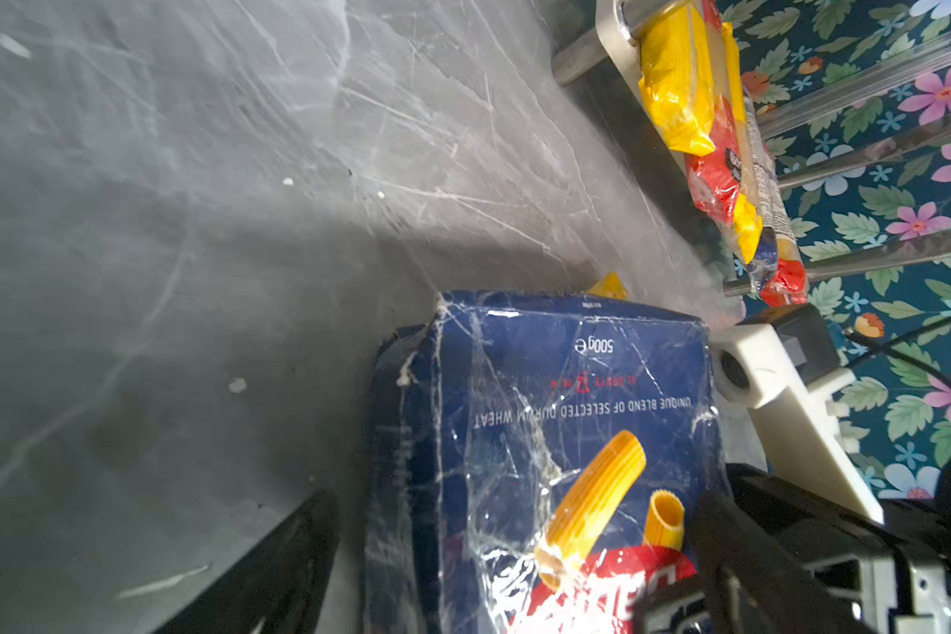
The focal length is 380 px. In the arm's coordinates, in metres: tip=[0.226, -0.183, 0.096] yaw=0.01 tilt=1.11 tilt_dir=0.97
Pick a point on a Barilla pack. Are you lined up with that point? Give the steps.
Barilla pack: pixel (548, 458)
Where the gripper would land if lowered vertically: (501, 506)
Error right in the image ≈ 0.010 m
Error up in the image ≈ 0.011 m
Image right, in the arm's axes = (cos(yaw), sin(yaw)) = (cos(0.01), sin(0.01)) = (1.000, 0.010)
Image up, in the arm's axes = (-sin(yaw), cos(yaw)) = (-0.010, 1.000)
Move = error right · image right + error up · image up = 0.010 · (1.000, 0.010) + 0.011 · (-0.010, 1.000) = (0.010, 0.011) m
New position = tip + move = (0.226, -0.183) + (0.010, 0.011) = (0.236, -0.172) m
Length of the move = √(0.010² + 0.011²) = 0.015 m
Lined up (within 0.02 m)? 0.015 < 0.02, so yes
